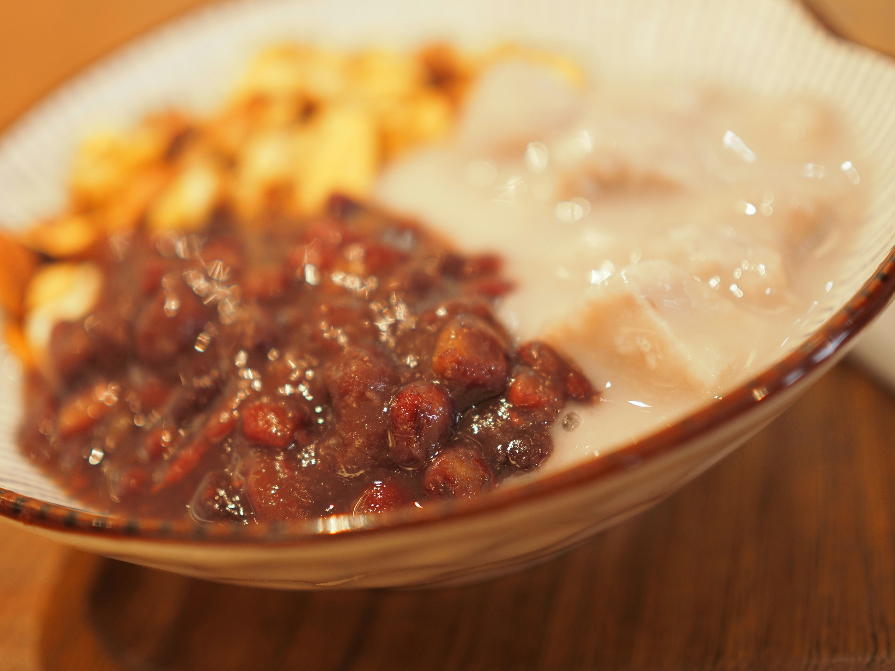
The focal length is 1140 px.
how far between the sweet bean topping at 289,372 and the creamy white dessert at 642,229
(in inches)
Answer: 2.1in
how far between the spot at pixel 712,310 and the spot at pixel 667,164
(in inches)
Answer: 1.2in
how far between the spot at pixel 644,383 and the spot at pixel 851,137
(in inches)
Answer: 1.9in
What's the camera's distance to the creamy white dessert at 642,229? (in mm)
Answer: 156mm
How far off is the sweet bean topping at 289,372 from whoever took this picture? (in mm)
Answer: 143mm
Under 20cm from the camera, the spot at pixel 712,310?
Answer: yes
